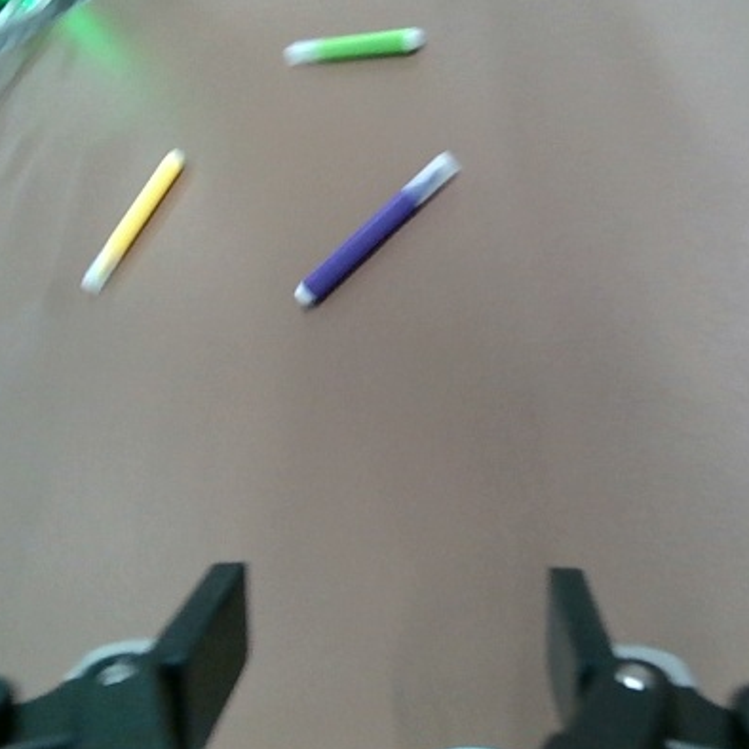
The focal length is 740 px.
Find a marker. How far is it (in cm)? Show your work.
Position in the image: (394, 215)
Edges: (299, 303), (453, 158)
Apparent size = sqrt((453 - 299)^2 + (303 - 158)^2) = 212 px
Real size ≈ 13.6 cm
Distance = focal length * real size / apparent size = 740 * 13.6 / 212 = 47.5 cm
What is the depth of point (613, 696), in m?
0.11
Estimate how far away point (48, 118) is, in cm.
79.5
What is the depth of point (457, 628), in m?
0.34
